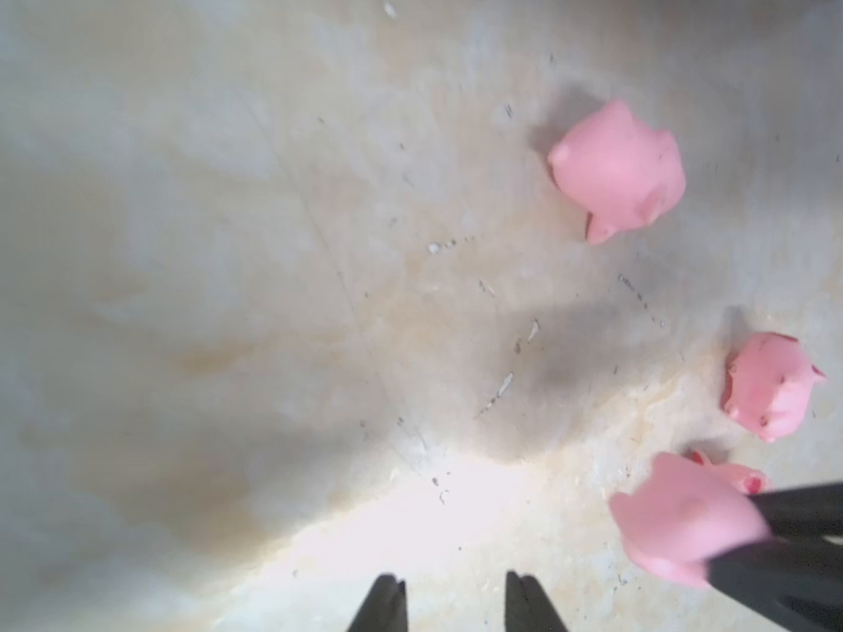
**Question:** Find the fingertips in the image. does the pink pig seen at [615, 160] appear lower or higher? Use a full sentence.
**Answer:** In the image, the pink pig seen at [615, 160] appears higher than the fingertips.

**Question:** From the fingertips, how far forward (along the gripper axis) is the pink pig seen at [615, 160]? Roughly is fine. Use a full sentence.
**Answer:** Along the tool axis, the pink pig seen at [615, 160] sits beyond the tool tip by 0.08m.

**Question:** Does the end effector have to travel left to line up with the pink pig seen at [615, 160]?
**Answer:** Nope.

